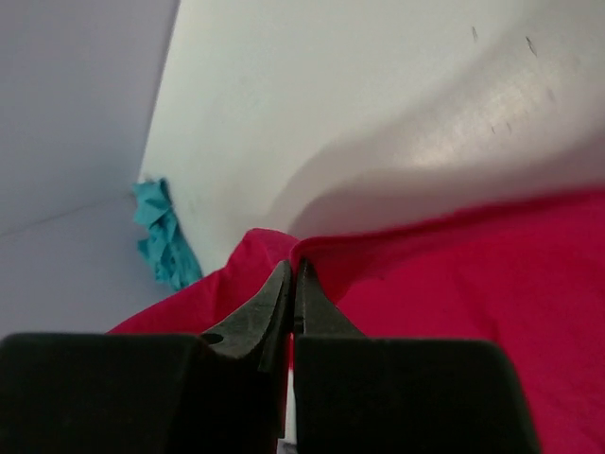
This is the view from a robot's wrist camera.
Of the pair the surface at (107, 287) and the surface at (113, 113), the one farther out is the surface at (107, 287).
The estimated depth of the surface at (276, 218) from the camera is 50.6 cm.
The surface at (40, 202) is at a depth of 72.1 cm.
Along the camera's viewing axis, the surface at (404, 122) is 30.9 cm out.
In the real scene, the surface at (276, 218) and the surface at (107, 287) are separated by 53.6 cm, point to point.
